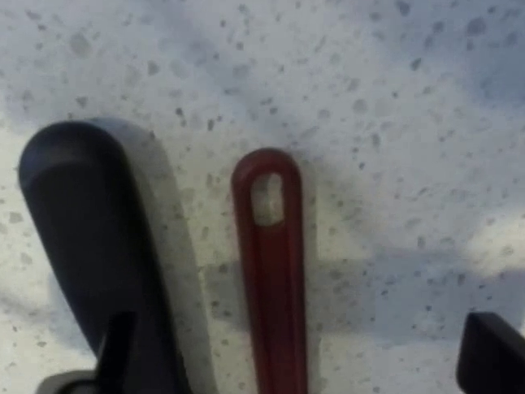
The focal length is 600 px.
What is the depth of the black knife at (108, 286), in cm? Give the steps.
True size ≈ 2.8 cm
Opposite edges: (66, 301), (159, 269)
Size in pixels = √((159 - 66)² + (301 - 269)²) = 98 px
Distance from the camera = focal length × true size / size in pixels = 600 × 2.8 / 98 = 17.1 cm
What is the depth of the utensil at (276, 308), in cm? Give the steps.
True size ≈ 1.8 cm
Opposite edges: (248, 312), (305, 305)
Size in pixels = √((305 - 248)² + (312 - 305)²) = 57 px
Distance from the camera = focal length × true size / size in pixels = 600 × 1.8 / 57 = 18.9 cm
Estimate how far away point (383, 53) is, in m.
0.152
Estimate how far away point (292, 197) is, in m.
0.169
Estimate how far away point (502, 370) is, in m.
0.138
